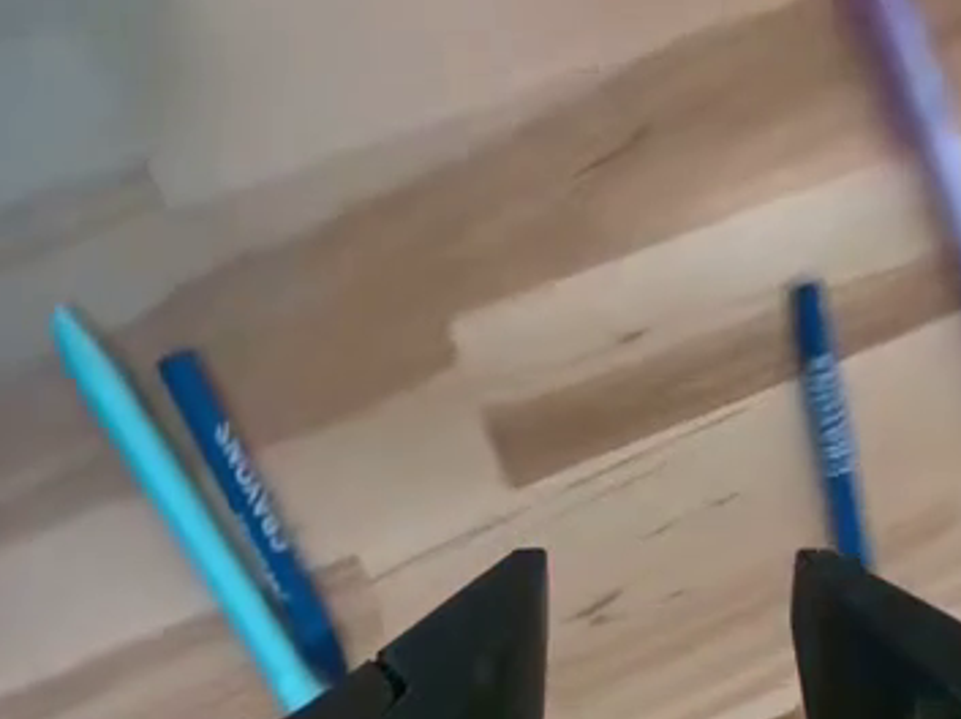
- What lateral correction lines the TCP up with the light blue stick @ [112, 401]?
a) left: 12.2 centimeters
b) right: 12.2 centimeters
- a) left: 12.2 centimeters
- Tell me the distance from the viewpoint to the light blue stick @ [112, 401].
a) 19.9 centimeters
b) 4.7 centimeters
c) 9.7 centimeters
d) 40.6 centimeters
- a) 19.9 centimeters
